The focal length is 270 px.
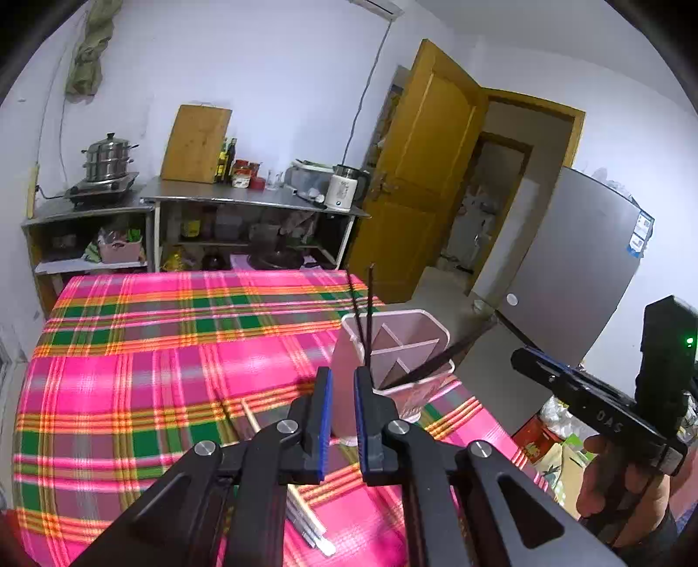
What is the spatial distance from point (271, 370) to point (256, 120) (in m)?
1.487

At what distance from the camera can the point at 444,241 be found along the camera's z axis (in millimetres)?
3468

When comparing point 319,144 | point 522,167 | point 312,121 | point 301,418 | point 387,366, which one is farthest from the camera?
point 522,167

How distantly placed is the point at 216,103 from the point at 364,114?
0.977 metres

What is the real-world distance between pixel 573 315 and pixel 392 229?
4.115ft

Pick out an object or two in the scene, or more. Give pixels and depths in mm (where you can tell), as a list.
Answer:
- steel counter (244, 196): 1136 mm
- plaid table (153, 349): 330 mm
- grey fridge (576, 271)
- pink utensil holder (419, 345): 344 mm
- kettle (345, 188): 1291 mm
- cutting board (196, 144): 1088 mm

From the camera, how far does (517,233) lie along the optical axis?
244.6 cm

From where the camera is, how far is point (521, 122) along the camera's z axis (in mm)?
2056

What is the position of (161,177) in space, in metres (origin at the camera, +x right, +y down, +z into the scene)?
(-1.026, -0.711, 1.105)

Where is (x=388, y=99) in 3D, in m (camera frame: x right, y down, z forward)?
(0.301, -1.461, 1.479)

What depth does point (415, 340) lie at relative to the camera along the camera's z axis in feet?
1.305

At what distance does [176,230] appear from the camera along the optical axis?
48.16 inches

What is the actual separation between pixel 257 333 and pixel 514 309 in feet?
3.619

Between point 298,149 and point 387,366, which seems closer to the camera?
point 387,366

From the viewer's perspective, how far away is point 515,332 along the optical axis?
3.429 feet

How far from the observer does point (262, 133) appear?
1282 millimetres

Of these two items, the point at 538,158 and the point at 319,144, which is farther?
the point at 538,158

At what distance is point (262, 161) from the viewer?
1.387 meters
